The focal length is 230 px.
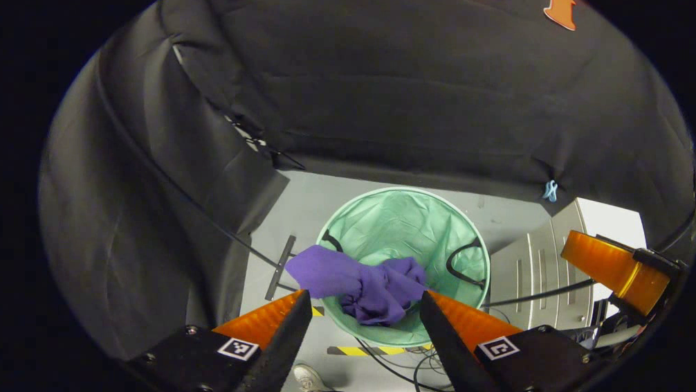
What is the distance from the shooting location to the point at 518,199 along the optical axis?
3.093 ft

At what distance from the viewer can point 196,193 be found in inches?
29.53

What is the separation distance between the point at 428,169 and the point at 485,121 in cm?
38.2

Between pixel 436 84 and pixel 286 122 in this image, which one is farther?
pixel 286 122

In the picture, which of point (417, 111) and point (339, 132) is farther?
point (339, 132)

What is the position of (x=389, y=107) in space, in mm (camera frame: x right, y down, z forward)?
(138, -346, 695)

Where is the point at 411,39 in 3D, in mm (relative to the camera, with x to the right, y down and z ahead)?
(157, -484, 435)

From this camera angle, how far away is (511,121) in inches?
23.77

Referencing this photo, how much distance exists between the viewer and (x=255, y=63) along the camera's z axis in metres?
0.572

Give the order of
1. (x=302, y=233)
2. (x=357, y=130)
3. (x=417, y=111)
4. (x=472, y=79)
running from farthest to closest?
(x=302, y=233) > (x=357, y=130) > (x=417, y=111) > (x=472, y=79)

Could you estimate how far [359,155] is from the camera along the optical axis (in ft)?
3.168

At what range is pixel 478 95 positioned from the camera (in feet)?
1.826

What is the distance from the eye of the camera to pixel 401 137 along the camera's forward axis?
81.9 centimetres

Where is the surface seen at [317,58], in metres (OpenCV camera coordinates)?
(-0.102, -0.474, 0.548)

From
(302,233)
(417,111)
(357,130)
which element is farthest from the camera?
(302,233)

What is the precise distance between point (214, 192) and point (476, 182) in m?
1.224

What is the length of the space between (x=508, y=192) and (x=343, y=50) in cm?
107.4

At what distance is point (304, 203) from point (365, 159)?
411 millimetres

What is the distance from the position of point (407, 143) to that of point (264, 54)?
2.163 ft

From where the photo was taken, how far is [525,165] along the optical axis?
0.775 metres

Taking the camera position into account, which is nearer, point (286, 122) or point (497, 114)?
point (497, 114)

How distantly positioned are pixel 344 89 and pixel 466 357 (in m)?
0.766

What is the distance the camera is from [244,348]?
0.066 m
